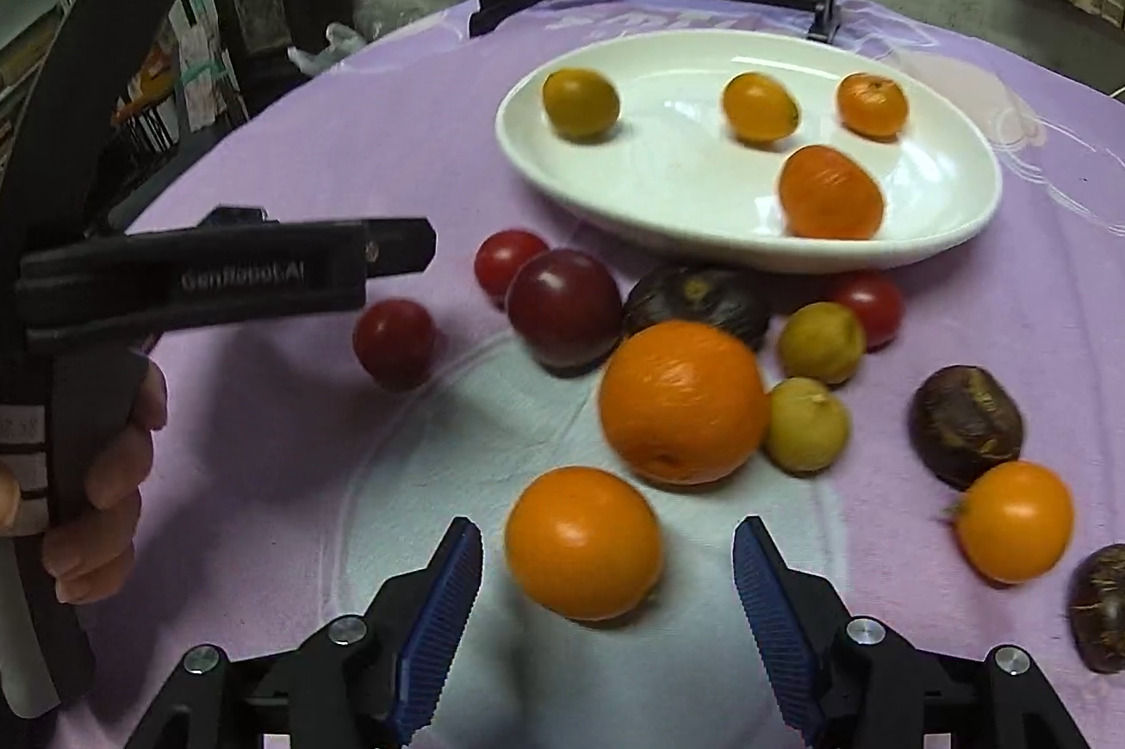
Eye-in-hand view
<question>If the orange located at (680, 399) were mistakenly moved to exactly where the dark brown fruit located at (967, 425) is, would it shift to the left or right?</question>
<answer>Right</answer>
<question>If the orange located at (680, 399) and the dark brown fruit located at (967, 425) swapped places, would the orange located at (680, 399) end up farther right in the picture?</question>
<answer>Yes</answer>
